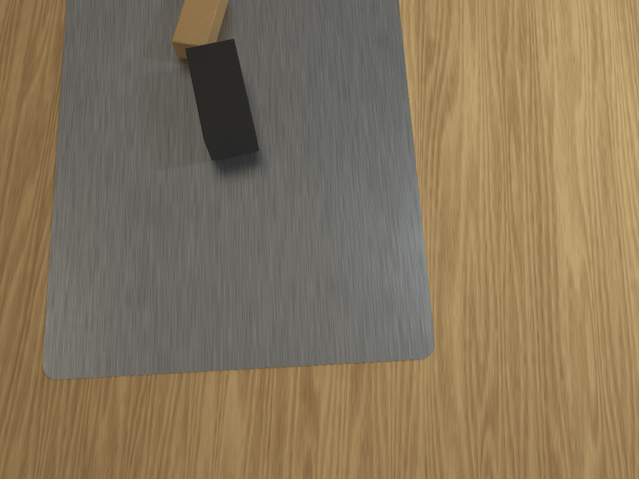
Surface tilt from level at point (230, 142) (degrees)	90 degrees
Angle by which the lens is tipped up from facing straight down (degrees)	16 degrees
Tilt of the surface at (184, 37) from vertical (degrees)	89 degrees
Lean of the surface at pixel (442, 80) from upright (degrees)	90 degrees
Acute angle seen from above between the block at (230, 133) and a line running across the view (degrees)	77 degrees
